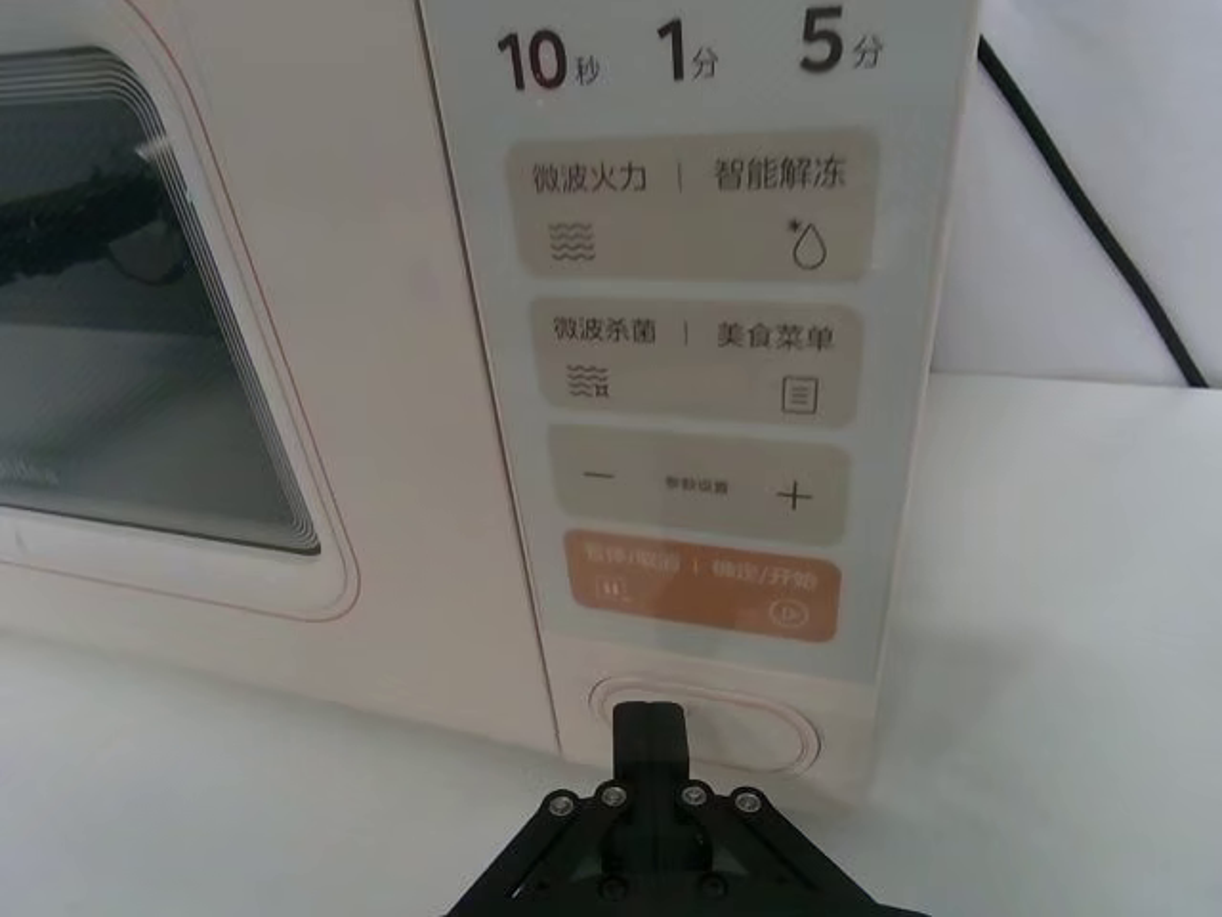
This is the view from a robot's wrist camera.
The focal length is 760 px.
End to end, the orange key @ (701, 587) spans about 0.058 metres.
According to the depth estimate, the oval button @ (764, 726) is 0.179 metres from the camera.
